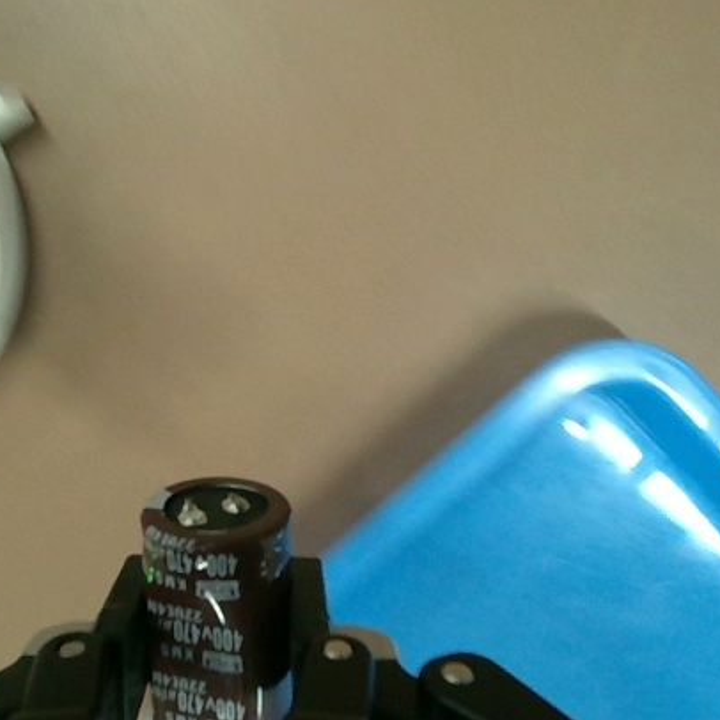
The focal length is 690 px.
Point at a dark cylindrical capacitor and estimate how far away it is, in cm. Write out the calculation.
Location: (217, 531)
Opposite edges: (155, 628), (286, 628)
Apparent span = 286 - 155 = 131 px
Real span ~ 2.6 cm
Distance from the camera = focal length * real span / apparent span = 690 * 2.6 / 131 = 13.7 cm
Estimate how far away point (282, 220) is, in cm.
26.8
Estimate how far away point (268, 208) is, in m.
0.268
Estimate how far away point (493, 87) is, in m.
0.252
